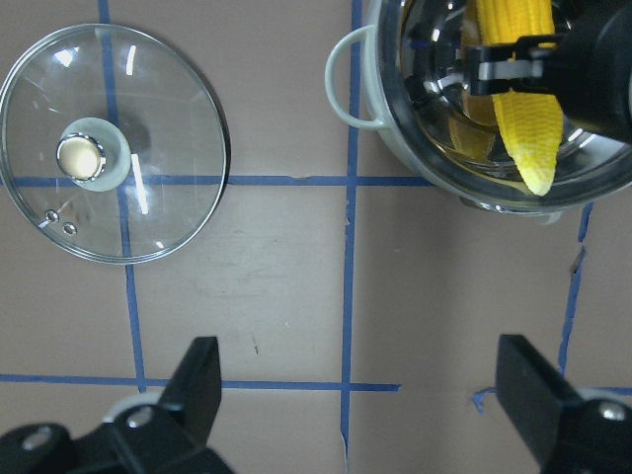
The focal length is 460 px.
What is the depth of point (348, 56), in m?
0.443
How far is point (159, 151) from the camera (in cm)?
47.0
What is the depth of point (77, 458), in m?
0.095
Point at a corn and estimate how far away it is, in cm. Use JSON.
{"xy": [529, 118], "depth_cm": 30.5}
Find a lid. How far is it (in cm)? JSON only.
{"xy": [115, 158], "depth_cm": 43.0}
